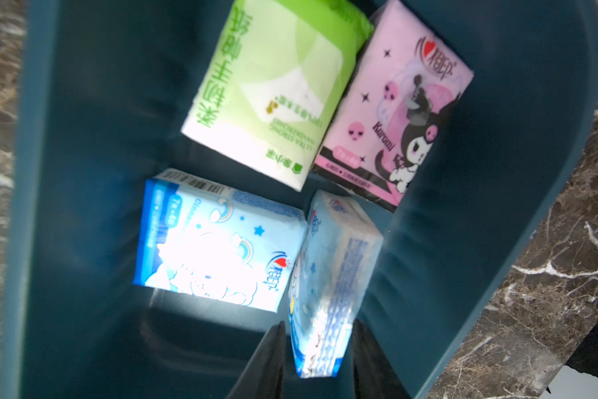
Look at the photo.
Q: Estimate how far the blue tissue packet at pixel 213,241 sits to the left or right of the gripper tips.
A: The off-center distance of the blue tissue packet at pixel 213,241 from the gripper centerline is 2 inches left.
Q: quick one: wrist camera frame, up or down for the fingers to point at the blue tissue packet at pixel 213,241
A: Aiming the end effector at the blue tissue packet at pixel 213,241 requires, in the camera image, a move up.
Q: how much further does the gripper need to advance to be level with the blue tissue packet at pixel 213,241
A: Ignoring sideways offset, the blue tissue packet at pixel 213,241 is ahead of the fingertips along the approach axis by 1 inch.
